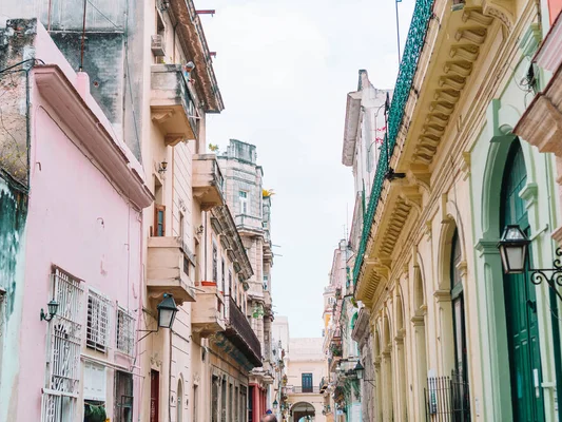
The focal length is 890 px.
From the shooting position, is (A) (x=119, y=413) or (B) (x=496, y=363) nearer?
(B) (x=496, y=363)

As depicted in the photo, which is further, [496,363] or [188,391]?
[188,391]

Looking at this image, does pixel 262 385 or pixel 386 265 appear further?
pixel 262 385

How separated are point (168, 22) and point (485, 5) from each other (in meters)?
10.5

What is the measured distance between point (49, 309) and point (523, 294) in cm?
489

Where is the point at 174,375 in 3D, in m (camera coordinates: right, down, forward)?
(-2.05, 3.16, 17.20)

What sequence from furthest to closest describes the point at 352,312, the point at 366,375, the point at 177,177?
the point at 352,312, the point at 366,375, the point at 177,177

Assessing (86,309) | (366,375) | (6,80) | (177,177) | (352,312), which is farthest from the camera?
(352,312)

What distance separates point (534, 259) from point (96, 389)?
6031 millimetres

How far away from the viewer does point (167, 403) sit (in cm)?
1612

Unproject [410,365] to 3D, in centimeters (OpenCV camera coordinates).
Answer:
(245, 292, 1693)

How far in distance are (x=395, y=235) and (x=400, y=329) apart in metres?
2.27

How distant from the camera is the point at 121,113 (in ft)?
47.8

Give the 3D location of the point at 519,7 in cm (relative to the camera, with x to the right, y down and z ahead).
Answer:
(203, -173, 761)

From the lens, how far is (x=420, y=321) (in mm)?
15694

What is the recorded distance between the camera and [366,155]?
30.0m

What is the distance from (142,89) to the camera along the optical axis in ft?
48.8

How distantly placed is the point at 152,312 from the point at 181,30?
21.7 feet

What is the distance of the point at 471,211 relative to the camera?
10.1 m

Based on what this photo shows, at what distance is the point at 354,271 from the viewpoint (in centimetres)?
2718

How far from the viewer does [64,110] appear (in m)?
10.0

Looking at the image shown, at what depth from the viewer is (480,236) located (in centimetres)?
982

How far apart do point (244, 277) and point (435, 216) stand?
21.1 m
